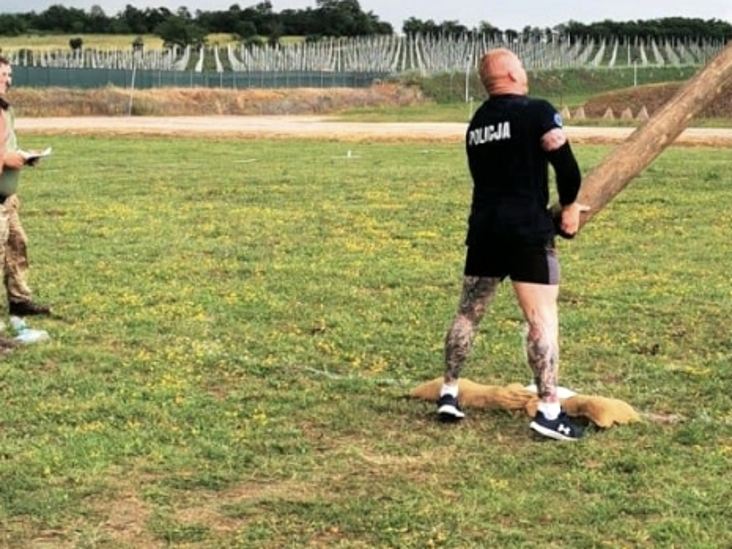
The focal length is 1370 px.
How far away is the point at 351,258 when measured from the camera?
1606 cm

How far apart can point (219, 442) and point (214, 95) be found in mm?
67663

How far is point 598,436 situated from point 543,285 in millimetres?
989

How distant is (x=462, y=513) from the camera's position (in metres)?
6.91

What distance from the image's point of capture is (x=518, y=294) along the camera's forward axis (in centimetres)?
846

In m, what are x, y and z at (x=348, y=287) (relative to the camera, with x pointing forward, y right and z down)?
(14.05, -0.18, 0.13)

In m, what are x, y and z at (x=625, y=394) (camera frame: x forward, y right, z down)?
(9.50, 1.82, 0.84)

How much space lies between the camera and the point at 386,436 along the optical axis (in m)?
8.50

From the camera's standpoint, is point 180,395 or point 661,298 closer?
point 180,395

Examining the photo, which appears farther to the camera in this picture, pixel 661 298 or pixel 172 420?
pixel 661 298

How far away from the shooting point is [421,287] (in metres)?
14.0

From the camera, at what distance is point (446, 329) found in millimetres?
11858

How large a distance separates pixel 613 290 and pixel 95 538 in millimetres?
8114

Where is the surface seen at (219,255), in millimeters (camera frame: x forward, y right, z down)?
(16328, -1737, -222)

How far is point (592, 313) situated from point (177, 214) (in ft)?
30.6

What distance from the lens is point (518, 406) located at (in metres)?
8.89

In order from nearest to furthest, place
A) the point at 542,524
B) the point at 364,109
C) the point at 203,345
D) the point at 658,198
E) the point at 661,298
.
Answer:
the point at 542,524 → the point at 203,345 → the point at 661,298 → the point at 658,198 → the point at 364,109

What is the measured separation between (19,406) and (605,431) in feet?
12.9

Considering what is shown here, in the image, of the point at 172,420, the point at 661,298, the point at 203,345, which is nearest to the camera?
the point at 172,420

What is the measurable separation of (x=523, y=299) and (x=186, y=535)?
2.75 meters

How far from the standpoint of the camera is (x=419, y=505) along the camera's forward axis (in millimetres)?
7036

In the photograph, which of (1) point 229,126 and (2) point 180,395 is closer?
(2) point 180,395

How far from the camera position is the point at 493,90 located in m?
8.37
